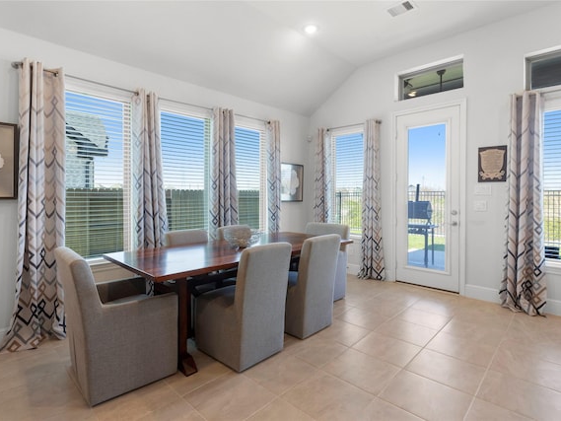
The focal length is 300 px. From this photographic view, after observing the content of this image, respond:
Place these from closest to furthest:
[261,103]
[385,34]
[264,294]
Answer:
[264,294]
[385,34]
[261,103]

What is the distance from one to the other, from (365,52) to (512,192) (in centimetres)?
260

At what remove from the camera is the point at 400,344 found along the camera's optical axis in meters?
2.62

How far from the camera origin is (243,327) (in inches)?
84.0

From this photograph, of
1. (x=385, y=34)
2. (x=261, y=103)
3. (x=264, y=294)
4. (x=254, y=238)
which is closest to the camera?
(x=264, y=294)

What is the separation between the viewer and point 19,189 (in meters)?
2.48

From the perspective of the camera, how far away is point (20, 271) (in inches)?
97.7

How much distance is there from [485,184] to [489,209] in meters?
0.30

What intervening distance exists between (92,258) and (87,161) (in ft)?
3.27

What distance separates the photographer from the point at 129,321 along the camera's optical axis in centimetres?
188

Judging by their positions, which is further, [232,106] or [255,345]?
[232,106]

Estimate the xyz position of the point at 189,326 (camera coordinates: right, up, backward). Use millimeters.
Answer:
(-812, -1039, -2678)

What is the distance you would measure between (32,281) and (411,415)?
3038 mm

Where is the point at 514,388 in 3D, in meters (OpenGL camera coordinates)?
(1.52, -1.16, -2.02)

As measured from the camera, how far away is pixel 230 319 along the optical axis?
2.18 m

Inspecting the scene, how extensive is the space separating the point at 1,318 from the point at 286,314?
2.44 meters

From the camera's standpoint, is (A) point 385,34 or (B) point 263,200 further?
(B) point 263,200

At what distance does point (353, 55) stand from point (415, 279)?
3319 mm

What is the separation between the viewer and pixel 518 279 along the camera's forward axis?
339 cm

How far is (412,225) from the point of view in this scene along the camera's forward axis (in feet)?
14.4

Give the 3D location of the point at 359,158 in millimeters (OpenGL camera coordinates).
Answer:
(1261, 839, -4914)

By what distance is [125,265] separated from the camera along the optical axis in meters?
2.13
